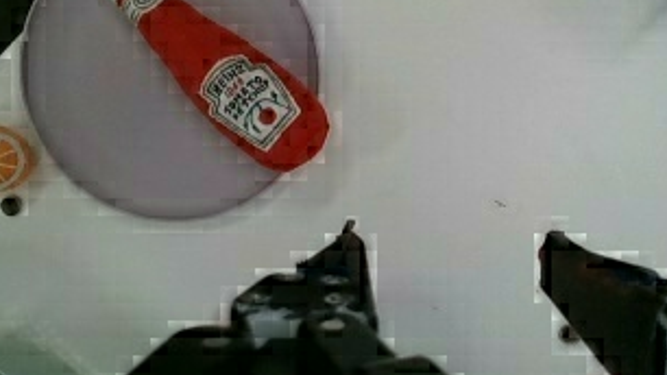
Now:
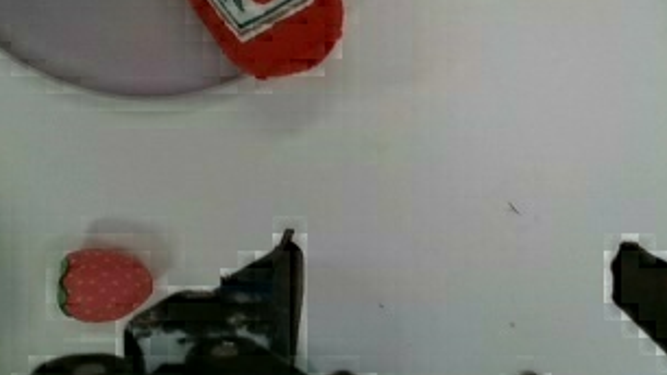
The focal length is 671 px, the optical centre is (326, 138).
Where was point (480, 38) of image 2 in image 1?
out of view
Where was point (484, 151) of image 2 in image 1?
[412, 58]
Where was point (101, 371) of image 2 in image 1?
on the gripper
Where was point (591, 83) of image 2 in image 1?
out of view
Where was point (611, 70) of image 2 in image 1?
out of view
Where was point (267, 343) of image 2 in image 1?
on the gripper
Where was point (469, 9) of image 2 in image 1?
out of view
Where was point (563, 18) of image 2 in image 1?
out of view
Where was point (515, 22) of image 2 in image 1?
out of view
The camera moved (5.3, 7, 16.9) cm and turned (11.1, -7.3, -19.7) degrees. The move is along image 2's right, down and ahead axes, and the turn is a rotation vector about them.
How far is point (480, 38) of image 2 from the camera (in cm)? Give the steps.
Same point in image 1: out of view, so can't triangulate
Estimated depth ≈ 37.2 cm
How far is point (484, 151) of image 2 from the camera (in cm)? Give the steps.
Same point in image 1: (412, 58)
Lens distortion: small
Without the rotation = (412, 58) rotated by (-11.1, 7.3, 19.7) degrees = (500, 235)
Disparity in y = 235 − 151 = 84 px
Pixels from centre = 235 − 138 = 97 px
Depth = (focal length × move down − pixels from centre × move ahead) / disparity = (671 × 7 − 97 × 16.9) / 84 = (4697 − 1639.3) / 84 = 3057.7 / 84 = 36.4 cm
